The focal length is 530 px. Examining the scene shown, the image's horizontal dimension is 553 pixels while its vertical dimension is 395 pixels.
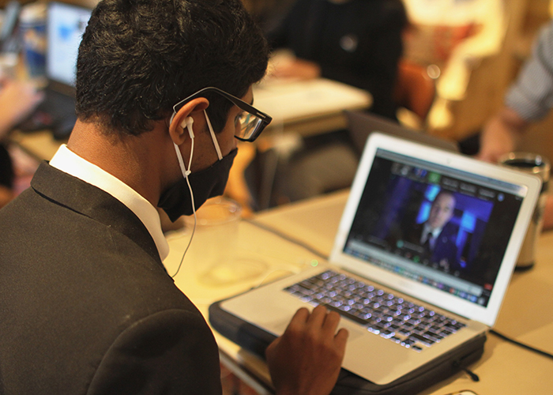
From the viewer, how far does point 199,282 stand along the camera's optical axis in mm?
1091

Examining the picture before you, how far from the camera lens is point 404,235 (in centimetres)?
100

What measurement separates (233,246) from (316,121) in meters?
1.19

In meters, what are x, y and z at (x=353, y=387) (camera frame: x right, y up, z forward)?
(0.11, -0.26, 0.74)

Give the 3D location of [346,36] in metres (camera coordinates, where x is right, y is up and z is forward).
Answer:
(0.36, 0.82, 2.73)

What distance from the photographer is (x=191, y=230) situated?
1142 mm

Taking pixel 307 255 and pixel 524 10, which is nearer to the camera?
pixel 307 255

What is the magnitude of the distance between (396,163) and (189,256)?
1.60ft

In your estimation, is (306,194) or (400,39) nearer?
(306,194)

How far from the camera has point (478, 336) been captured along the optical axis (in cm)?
84

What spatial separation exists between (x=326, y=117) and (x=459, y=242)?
138cm

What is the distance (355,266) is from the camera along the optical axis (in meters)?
1.04

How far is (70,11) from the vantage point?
212 centimetres

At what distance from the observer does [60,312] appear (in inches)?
22.3

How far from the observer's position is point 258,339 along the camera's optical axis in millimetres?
840

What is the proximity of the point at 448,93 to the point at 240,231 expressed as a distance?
3.22 meters

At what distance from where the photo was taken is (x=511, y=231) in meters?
0.89

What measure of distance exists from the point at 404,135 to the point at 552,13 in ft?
10.5

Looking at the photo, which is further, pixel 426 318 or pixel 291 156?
pixel 291 156

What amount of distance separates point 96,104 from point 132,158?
0.08 meters

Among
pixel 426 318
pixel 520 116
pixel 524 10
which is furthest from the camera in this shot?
pixel 524 10

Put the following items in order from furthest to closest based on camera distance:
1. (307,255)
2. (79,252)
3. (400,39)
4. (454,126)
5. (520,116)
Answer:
(454,126), (400,39), (520,116), (307,255), (79,252)

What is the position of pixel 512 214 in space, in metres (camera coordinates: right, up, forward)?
(0.39, -0.03, 0.89)
